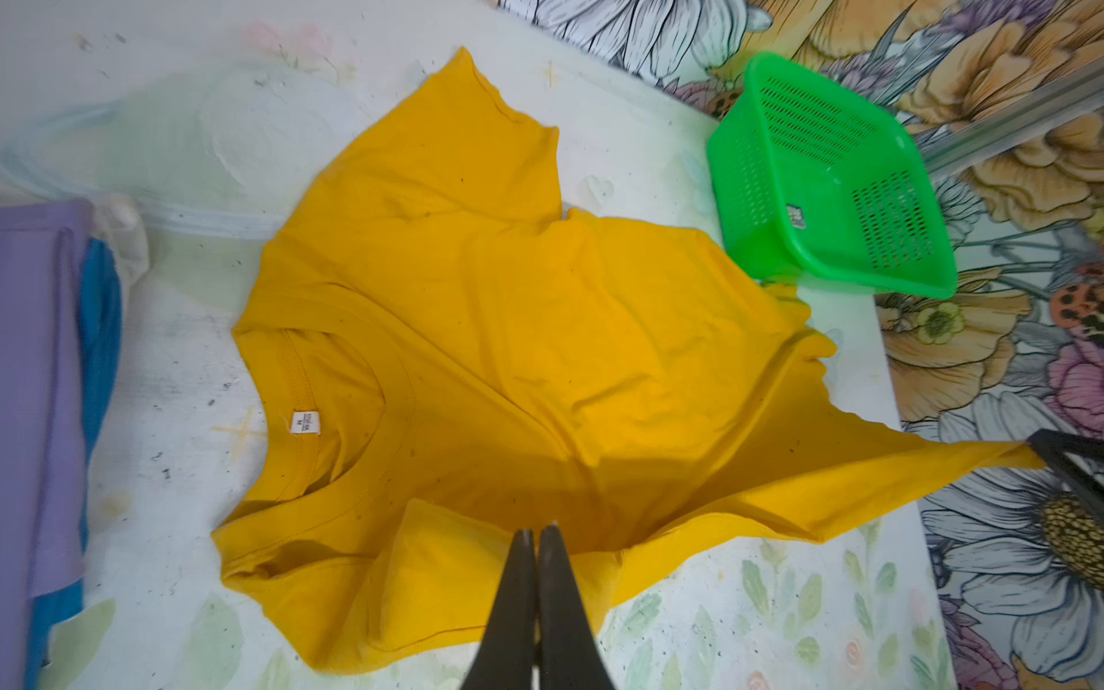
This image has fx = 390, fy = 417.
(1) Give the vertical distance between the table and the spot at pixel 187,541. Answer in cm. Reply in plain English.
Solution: Its height is 0.0 cm.
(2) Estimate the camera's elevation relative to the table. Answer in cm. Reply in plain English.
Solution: It's 30.6 cm up.
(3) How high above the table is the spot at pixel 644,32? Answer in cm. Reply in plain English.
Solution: It's 3.4 cm up.
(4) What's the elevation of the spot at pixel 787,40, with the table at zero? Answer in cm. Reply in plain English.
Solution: Its height is 10.1 cm.
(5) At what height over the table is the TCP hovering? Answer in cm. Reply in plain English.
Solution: The tips are 21.1 cm up.
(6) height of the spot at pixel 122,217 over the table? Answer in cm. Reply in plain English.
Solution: It's 2.5 cm up.
